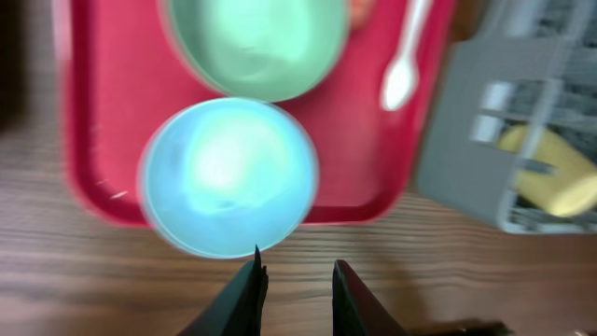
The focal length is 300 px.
Query: Measure how far the red tray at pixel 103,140 is from the gripper's fingertips. Answer in a sentence.
Result: The gap between the jaw tips and the red tray is about 7.9 inches.
Query: Relative to the gripper's current aim, how far over and up or down is the mint-green bowl at pixel 256,42? Answer in a sentence.
Result: Pointing the fingers straight at the mint-green bowl at pixel 256,42 calls for a shift of 1.3 inches to the left and 2.2 inches up.
Query: Sideways distance, fingertips to the light-blue bowl at pixel 229,177? Answer in a sentence.
Result: Centering the tool tip on the light-blue bowl at pixel 229,177 calls for a sideways translation of 2.2 inches to the left.
Query: Determine if the end effector, advanced 13 inches along its pointing direction, would still be short of the mint-green bowl at pixel 256,42.
Result: no
